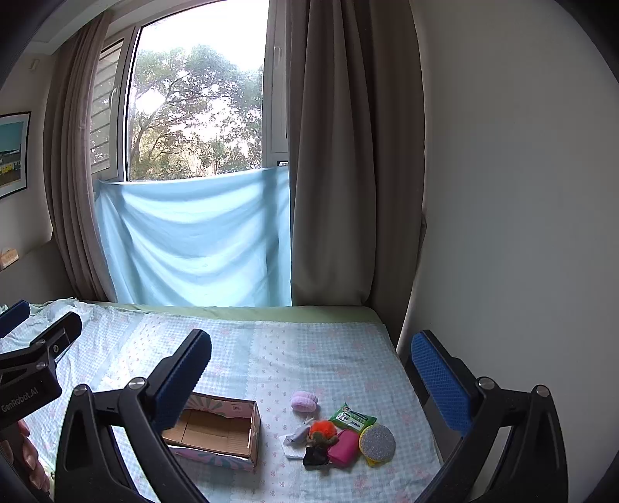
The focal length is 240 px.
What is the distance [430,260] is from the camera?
846 millimetres

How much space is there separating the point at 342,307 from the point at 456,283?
0.519 meters

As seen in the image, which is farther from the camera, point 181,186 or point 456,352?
point 181,186

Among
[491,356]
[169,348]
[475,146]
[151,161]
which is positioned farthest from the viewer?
[151,161]

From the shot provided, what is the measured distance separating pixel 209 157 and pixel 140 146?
1.635 ft

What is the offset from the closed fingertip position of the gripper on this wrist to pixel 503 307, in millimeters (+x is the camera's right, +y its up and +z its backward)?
(489, -74, -314)

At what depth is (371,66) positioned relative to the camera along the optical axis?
699mm

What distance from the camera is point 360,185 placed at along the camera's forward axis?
84.8cm

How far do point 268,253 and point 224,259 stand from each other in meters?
0.238

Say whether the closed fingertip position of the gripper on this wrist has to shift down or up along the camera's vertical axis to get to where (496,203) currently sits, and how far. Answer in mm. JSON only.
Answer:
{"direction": "up", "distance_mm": 192}

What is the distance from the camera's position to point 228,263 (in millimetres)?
1199

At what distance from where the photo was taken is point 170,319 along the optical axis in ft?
3.035

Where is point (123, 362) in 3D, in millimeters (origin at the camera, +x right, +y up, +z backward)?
(-726, -389, -658)

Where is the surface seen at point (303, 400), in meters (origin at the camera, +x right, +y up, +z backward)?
(-0.015, -0.373, -0.570)

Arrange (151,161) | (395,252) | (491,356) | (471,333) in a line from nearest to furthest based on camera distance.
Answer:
1. (491,356)
2. (471,333)
3. (395,252)
4. (151,161)

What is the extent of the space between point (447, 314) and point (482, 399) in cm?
79.6

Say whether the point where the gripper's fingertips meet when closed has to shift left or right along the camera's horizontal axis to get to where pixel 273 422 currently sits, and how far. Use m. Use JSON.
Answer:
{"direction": "left", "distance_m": 0.099}

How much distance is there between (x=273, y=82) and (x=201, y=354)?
1283mm

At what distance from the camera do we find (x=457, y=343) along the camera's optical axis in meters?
0.635

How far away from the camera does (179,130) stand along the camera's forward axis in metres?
1.013

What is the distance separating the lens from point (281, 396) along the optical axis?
62.7cm

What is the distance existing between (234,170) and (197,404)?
1048mm

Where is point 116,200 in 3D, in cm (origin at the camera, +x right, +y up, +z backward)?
(-112.6, 36.5, -101.4)

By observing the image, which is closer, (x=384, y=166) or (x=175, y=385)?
(x=175, y=385)

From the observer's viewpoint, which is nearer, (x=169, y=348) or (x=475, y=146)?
(x=475, y=146)

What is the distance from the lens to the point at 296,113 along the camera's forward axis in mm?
811

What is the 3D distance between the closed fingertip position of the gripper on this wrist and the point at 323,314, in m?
0.893
